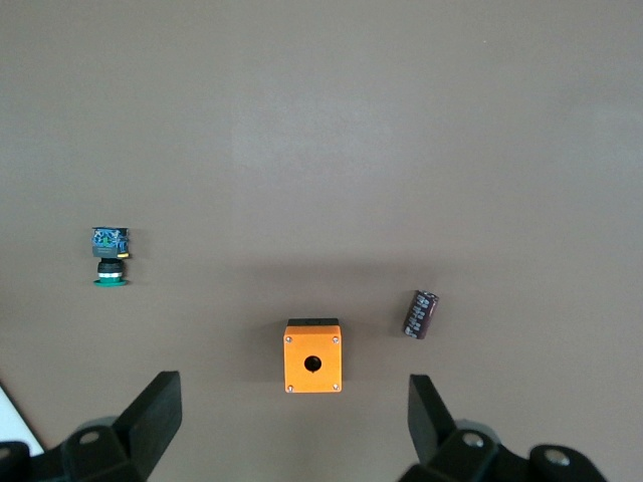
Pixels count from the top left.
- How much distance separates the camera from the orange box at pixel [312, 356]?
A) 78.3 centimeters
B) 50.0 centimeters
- B
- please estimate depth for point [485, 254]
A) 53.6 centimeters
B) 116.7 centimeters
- A
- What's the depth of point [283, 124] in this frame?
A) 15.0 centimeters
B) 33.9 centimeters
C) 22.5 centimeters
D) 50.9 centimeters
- D
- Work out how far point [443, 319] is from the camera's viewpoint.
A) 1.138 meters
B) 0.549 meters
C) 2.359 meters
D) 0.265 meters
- B
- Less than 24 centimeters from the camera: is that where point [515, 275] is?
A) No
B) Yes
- A
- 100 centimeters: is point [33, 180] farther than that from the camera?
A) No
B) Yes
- A
